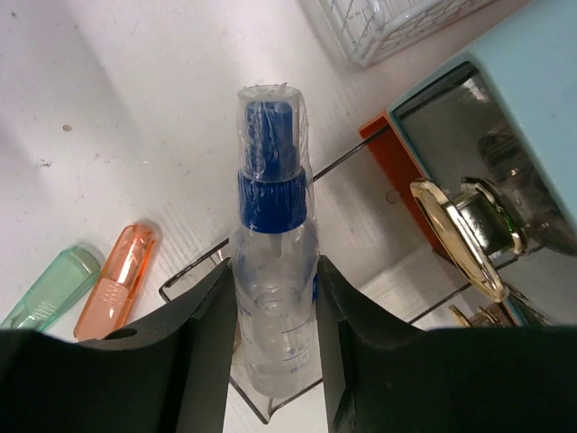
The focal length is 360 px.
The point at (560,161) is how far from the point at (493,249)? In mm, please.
The 3D distance between the point at (493,249) and the point at (560,161) comes to 37 mm.
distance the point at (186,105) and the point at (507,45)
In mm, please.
The direct distance between the point at (186,105) and the point at (507,45) works out to 183 mm.
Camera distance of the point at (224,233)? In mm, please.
The photo places the point at (224,233) at a depth of 219 mm.
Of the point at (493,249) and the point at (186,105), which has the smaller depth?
Between the point at (186,105) and the point at (493,249), the nearer to the camera turns out to be the point at (493,249).
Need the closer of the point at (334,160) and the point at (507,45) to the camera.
Looking at the point at (334,160) and the point at (507,45), what sits nearer the lens is the point at (507,45).
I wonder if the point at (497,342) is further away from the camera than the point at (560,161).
No
